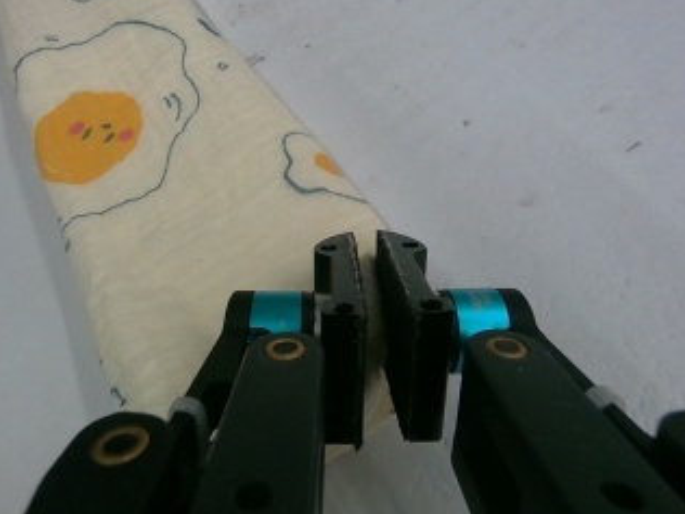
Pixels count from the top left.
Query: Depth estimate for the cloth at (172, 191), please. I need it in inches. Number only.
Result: 4.7
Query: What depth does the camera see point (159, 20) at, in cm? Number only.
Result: 16.1
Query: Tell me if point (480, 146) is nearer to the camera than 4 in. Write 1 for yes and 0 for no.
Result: 0
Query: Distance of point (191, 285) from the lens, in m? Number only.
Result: 0.104
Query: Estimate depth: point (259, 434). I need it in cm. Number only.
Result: 5.2
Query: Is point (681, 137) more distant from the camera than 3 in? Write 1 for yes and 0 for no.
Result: 1
